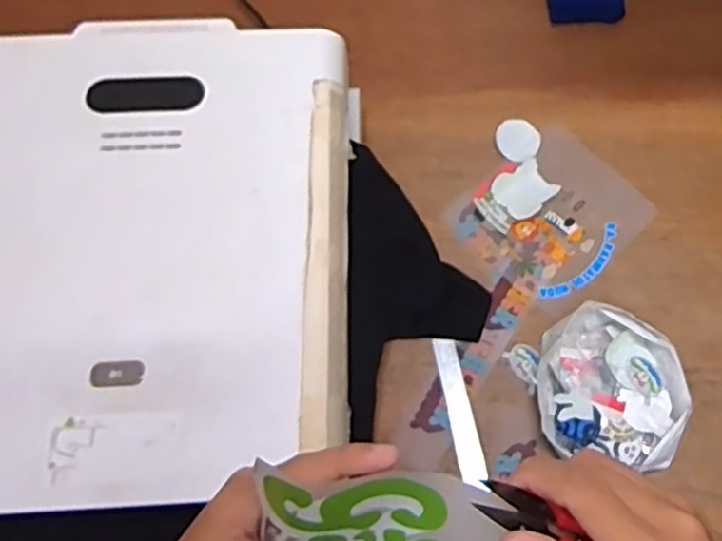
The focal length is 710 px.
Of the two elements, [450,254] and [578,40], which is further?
[578,40]

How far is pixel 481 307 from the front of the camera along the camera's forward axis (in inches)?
33.72

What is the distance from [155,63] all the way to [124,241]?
0.696ft

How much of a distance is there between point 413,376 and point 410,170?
0.270 metres

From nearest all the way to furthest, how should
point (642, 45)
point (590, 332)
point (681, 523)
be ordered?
point (681, 523) < point (590, 332) < point (642, 45)

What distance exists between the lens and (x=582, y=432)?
775 millimetres

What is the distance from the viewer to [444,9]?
1040 mm

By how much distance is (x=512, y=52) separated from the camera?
0.993 m

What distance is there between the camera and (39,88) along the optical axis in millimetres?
828

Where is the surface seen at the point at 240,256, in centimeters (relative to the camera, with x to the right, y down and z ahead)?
(-11.4, -1.4, 73.1)

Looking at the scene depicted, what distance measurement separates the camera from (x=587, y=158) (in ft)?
2.992

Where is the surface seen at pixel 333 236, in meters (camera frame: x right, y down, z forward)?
(-0.025, -0.035, 0.742)

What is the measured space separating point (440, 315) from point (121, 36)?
0.472 metres

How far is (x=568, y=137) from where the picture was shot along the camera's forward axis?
3.045 ft

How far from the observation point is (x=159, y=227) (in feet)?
2.471

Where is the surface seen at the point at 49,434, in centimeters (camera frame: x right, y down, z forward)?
(-27.5, 15.0, 70.1)

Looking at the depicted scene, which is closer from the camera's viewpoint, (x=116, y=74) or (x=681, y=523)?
(x=681, y=523)

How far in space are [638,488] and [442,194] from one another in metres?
0.664

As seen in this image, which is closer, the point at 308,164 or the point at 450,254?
the point at 308,164

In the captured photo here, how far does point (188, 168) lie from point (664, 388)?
57.5cm

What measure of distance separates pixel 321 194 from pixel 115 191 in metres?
0.204

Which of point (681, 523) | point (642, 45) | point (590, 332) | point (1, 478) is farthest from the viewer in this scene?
point (642, 45)

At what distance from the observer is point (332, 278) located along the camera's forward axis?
72.9cm
